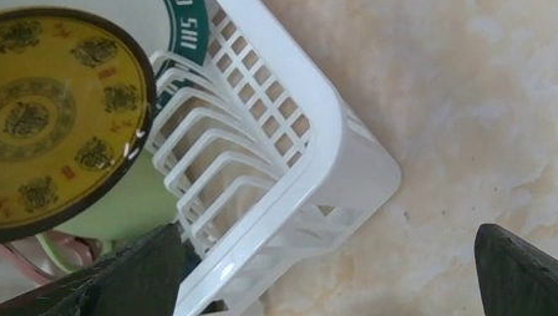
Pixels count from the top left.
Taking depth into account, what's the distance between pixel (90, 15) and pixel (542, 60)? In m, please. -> 0.261 meters
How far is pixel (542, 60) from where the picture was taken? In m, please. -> 0.315 meters
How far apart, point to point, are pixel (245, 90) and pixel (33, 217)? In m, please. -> 0.184 meters
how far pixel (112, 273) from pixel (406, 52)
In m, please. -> 0.307 meters
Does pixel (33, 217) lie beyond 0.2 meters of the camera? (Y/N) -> Y
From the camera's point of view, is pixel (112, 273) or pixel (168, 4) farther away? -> pixel (168, 4)
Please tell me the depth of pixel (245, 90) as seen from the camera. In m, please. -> 0.447 meters
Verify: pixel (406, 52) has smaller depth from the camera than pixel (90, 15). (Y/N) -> N
